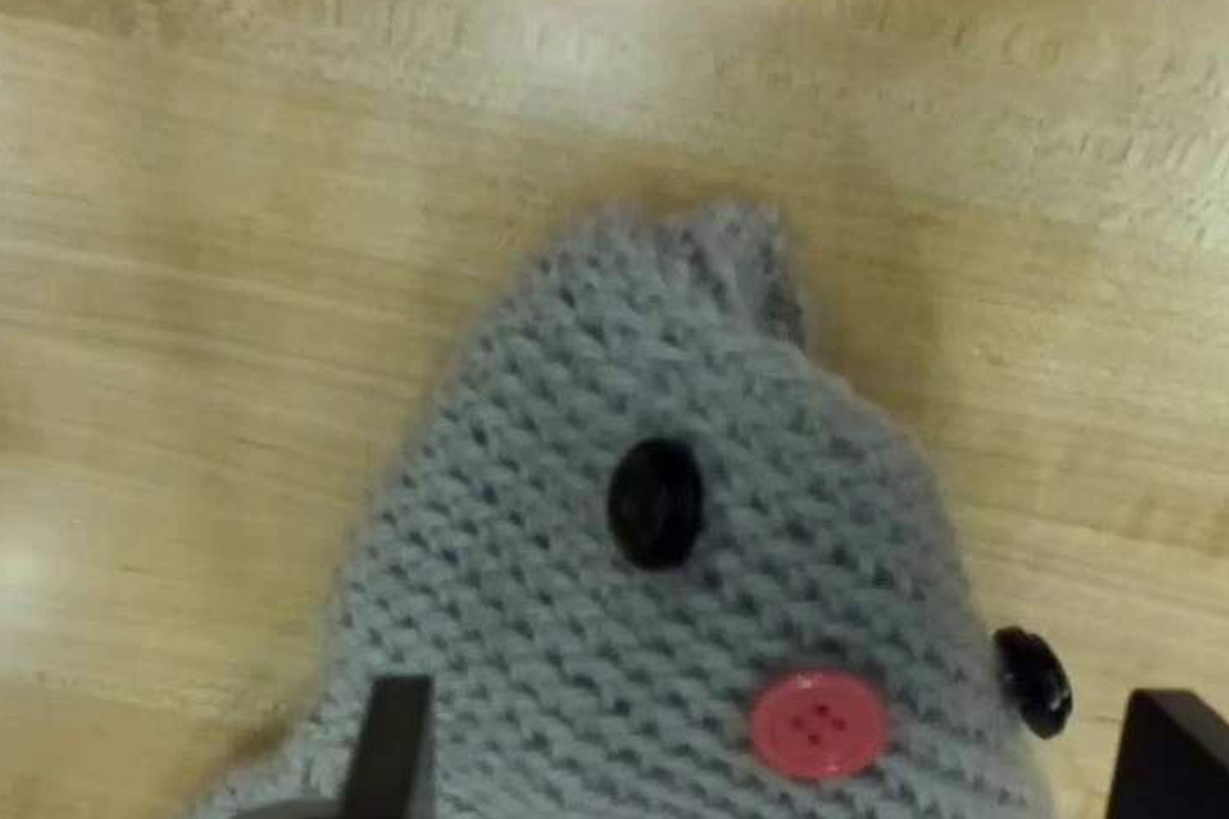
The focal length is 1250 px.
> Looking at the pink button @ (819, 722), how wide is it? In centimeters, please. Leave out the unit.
1.9
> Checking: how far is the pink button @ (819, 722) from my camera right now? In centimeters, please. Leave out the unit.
17.5
